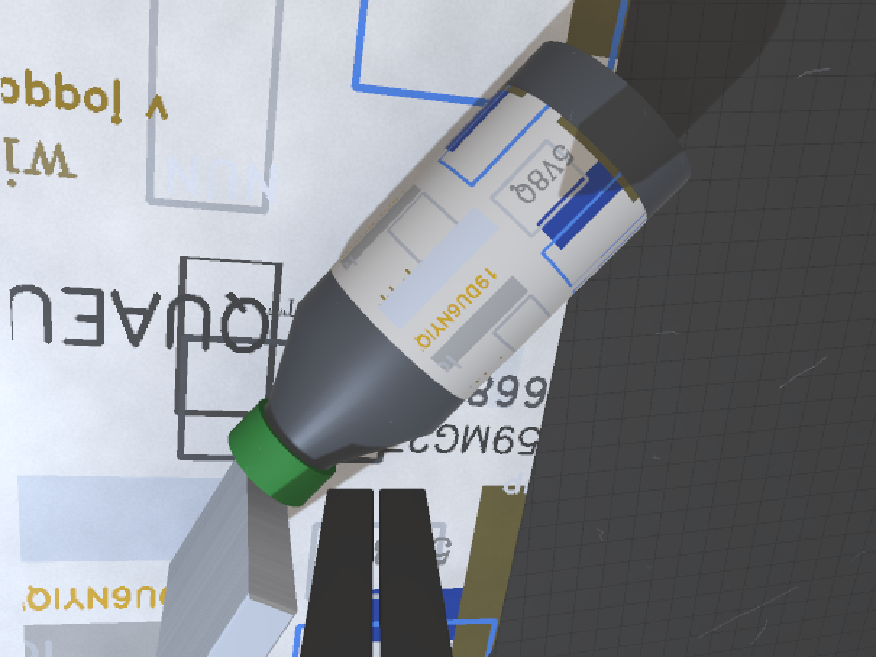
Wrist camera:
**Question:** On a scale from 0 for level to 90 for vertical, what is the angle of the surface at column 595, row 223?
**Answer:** 14°

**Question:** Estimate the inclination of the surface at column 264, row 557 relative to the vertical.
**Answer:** 0°

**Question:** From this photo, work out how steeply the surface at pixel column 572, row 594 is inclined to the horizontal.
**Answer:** 0°

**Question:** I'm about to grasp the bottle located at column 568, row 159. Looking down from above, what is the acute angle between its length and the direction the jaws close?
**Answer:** 46°

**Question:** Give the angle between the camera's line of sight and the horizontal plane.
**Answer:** 65°

